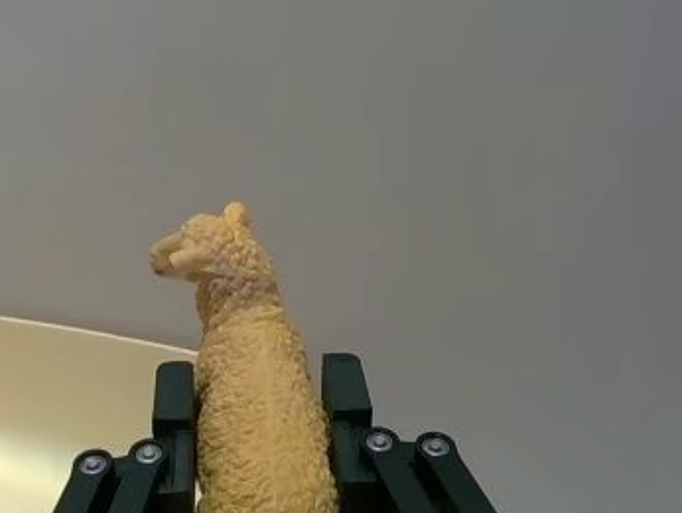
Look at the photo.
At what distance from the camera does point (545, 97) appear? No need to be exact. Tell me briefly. Point (545, 97) appears at a camera distance of 11 in.
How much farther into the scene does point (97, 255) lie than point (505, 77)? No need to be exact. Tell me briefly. The depth of point (97, 255) exceeds that of point (505, 77) by 3 in.
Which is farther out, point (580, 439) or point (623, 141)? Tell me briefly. Out of point (580, 439) and point (623, 141), the one further from the camera is point (580, 439).
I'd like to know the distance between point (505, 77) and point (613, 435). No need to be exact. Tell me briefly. The distance from point (505, 77) to point (613, 435) is 6 in.
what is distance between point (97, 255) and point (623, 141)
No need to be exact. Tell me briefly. As the crow flies, point (97, 255) to point (623, 141) is 9 in.
